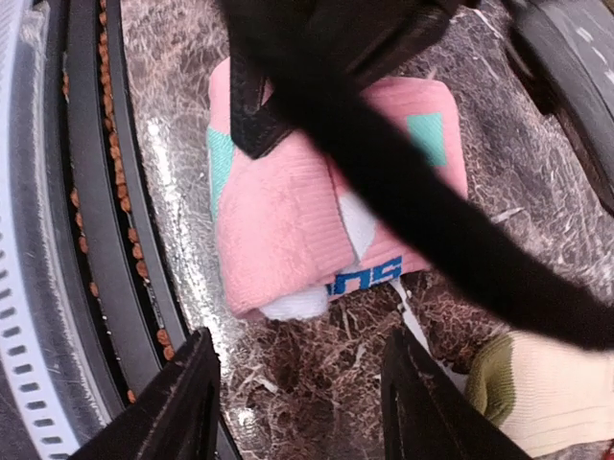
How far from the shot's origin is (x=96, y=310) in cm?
13.8

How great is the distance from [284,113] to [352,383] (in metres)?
0.117

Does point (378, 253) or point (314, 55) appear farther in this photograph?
point (378, 253)

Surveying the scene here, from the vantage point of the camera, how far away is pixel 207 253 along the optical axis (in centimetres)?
14.3

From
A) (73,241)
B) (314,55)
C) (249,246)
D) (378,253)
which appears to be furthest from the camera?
(73,241)

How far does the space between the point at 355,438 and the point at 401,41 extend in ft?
0.536

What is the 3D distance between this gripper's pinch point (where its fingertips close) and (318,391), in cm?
7.1

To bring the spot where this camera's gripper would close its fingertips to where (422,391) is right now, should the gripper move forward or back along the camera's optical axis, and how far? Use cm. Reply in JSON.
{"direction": "back", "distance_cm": 2.8}

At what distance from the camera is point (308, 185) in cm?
10.6

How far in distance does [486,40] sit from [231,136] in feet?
0.585

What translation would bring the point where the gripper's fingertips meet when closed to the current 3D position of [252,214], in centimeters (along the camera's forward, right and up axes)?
(2.1, -1.5, 3.5)

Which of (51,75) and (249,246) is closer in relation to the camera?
(249,246)

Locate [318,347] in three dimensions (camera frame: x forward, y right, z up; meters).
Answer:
(0.139, 0.010, -0.052)

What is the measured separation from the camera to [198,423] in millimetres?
65

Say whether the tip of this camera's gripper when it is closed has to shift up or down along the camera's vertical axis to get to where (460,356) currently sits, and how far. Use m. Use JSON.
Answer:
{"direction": "down", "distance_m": 0.032}

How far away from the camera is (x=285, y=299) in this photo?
0.327ft

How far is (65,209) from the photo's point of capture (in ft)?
0.470

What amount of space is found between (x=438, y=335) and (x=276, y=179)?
0.348ft

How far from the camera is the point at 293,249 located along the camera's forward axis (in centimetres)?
9.8

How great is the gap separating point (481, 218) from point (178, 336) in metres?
0.156

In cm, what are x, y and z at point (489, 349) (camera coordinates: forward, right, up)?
(13.2, 9.2, -5.7)

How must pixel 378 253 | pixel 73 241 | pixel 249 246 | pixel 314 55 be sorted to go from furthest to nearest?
1. pixel 73 241
2. pixel 378 253
3. pixel 249 246
4. pixel 314 55

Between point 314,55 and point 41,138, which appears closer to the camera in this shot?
point 314,55

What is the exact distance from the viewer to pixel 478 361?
128mm

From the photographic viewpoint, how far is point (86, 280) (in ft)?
0.459

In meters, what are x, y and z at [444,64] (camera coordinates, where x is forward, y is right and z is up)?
(0.159, 0.084, 0.095)

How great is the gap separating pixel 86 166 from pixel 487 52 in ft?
0.801
